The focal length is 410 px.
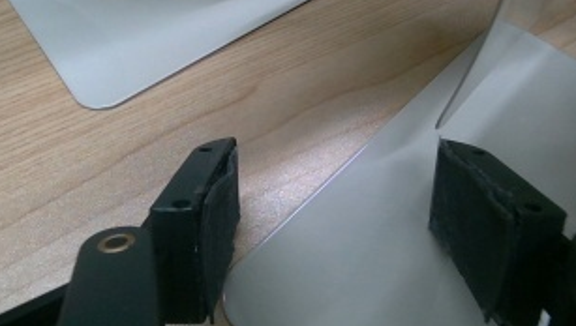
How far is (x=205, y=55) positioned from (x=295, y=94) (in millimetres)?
34

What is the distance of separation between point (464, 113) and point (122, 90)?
0.108m

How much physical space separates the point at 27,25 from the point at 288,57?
93mm

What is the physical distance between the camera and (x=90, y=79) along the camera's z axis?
131mm

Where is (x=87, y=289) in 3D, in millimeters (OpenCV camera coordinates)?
(-26, 16, 54)

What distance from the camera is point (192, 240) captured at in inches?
2.60

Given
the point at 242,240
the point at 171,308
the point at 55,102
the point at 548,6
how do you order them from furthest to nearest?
the point at 548,6
the point at 55,102
the point at 242,240
the point at 171,308

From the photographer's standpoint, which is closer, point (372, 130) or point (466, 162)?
point (466, 162)

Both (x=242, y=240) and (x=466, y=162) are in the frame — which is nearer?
(x=466, y=162)

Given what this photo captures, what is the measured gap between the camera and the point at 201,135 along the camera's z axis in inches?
4.79

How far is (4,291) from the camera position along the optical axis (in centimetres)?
10.0

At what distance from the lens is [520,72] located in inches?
5.33

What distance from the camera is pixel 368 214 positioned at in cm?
11.0

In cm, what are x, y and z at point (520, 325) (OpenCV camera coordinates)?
(4.0, 2.8, 7.0)

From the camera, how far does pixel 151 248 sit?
0.203 feet

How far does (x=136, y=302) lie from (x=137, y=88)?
92 millimetres

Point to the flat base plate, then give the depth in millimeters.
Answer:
(368, 298), 100 millimeters

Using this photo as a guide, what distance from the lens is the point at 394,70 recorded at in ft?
0.443
